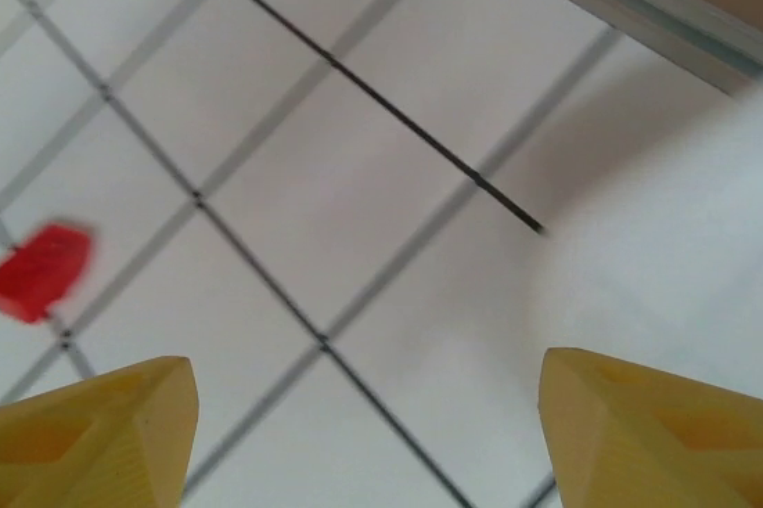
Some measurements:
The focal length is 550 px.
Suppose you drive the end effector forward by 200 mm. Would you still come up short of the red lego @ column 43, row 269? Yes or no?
no
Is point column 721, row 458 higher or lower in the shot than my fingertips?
Point column 721, row 458 is lower in the shot.
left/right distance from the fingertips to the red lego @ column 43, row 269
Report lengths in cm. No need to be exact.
16 cm to the left, more or less.
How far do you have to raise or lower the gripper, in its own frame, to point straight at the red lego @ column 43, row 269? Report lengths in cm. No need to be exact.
Move 9 cm down.
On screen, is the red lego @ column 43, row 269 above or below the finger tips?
In the image, the red lego @ column 43, row 269 is above the finger tips.
